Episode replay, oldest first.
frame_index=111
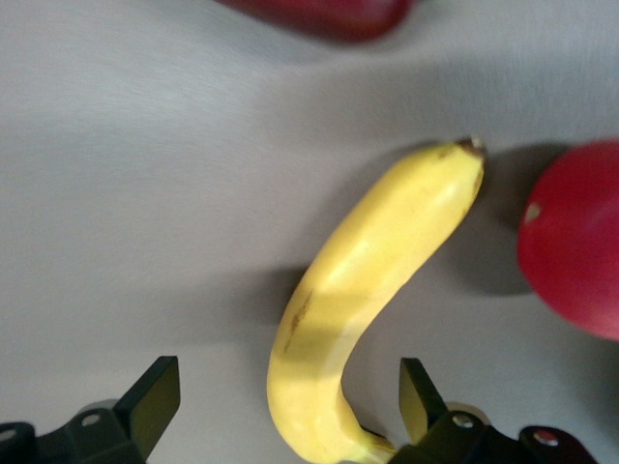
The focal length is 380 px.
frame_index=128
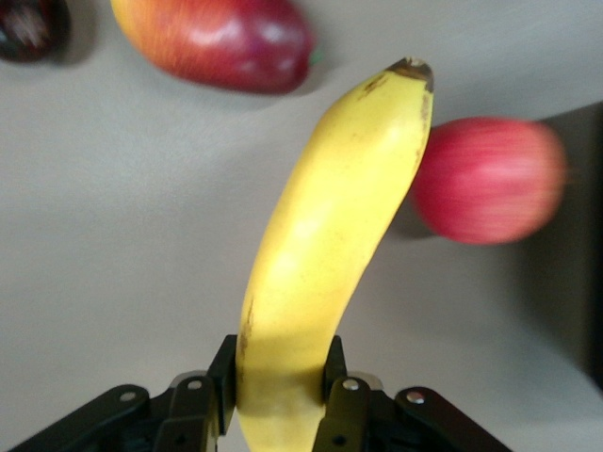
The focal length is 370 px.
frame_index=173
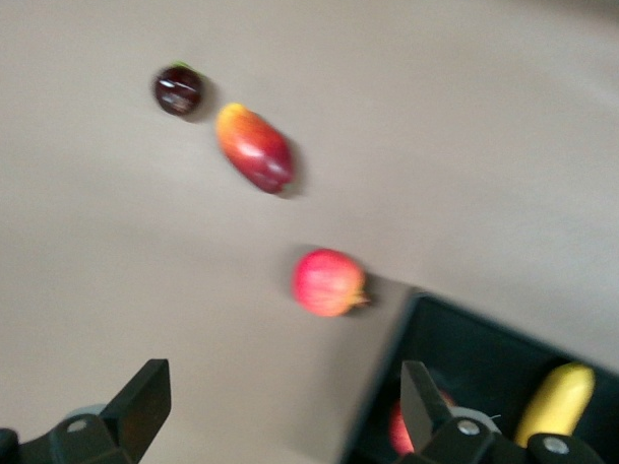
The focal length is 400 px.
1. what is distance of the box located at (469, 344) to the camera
467mm
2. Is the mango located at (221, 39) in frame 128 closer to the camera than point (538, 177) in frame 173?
yes
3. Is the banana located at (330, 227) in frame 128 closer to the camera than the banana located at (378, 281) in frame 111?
yes
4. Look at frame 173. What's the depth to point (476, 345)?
466mm
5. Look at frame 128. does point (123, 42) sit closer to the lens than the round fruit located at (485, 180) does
no
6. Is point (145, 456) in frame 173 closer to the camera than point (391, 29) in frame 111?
no
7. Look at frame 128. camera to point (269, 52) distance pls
199mm
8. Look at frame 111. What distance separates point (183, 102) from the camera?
169mm
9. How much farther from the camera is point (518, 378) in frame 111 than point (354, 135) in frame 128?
107mm
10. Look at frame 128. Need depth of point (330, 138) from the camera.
108mm
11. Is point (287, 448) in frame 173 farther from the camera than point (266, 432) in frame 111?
yes
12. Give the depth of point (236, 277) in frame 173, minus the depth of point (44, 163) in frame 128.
241mm
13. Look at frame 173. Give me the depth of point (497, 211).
458mm
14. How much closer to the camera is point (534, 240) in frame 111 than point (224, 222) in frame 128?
133mm
